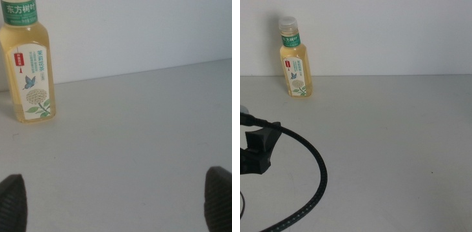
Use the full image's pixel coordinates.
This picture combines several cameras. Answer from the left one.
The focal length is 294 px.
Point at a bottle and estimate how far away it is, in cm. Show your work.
Pixel: (27, 65)
Endpoints: (6, 64), (50, 54)
Size in pixels = sqrt((50 - 6)**2 + (64 - 54)**2) = 45 px
Physical size ~ 5.8 cm
Distance from the camera = focal length * physical size / size in pixels = 294 * 5.8 / 45 = 37.9 cm
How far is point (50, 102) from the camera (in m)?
0.442
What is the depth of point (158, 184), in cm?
37.4
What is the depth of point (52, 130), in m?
0.450
